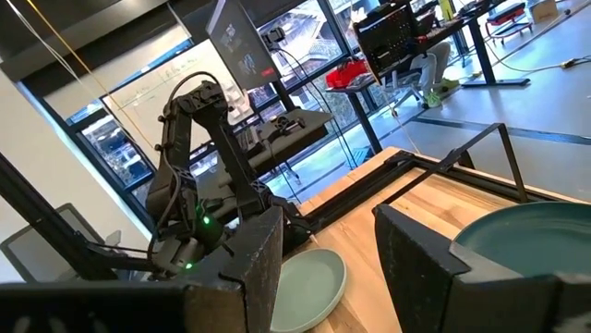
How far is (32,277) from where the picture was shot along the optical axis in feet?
6.21

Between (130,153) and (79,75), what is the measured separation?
2.965ft

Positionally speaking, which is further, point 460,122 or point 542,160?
point 460,122

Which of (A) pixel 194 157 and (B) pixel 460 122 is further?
(A) pixel 194 157

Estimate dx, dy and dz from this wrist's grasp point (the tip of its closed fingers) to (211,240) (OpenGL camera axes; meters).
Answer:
(-0.163, -0.103, -0.389)

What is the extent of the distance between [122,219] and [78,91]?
1.40 meters

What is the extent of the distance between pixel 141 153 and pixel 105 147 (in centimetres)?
42.2

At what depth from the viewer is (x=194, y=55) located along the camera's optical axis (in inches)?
121.61

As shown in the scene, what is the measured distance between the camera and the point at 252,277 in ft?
0.21

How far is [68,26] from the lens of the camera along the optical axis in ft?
9.42

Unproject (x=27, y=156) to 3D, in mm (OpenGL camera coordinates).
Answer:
(-2570, 95, -2769)

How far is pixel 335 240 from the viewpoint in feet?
2.17

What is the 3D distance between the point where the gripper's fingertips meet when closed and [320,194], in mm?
772

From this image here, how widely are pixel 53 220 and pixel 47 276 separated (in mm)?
1913

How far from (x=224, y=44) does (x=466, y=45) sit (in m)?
3.60

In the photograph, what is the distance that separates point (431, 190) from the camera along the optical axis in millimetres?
639

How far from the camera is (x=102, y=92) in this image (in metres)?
3.06

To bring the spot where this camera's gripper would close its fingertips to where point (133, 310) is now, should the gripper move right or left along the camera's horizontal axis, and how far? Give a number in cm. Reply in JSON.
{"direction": "left", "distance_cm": 3.1}

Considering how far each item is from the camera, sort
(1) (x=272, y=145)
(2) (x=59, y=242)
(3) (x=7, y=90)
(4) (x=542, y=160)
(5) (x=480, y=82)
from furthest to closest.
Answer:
(5) (x=480, y=82) → (3) (x=7, y=90) → (4) (x=542, y=160) → (1) (x=272, y=145) → (2) (x=59, y=242)

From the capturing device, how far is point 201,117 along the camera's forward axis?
61.3 cm

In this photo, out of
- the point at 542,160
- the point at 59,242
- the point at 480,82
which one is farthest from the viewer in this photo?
the point at 480,82

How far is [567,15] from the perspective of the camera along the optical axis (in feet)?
11.95

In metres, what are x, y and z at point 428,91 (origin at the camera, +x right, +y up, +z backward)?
(1.459, 0.882, -3.480)

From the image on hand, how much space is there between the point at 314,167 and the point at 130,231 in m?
2.12

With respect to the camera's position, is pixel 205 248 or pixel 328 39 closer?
pixel 205 248

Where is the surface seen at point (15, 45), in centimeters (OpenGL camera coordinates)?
(-271.8, 114.3, -281.6)

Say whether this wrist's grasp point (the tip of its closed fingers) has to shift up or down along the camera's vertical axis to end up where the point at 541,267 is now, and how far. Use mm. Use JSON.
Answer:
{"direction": "down", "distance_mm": 93}
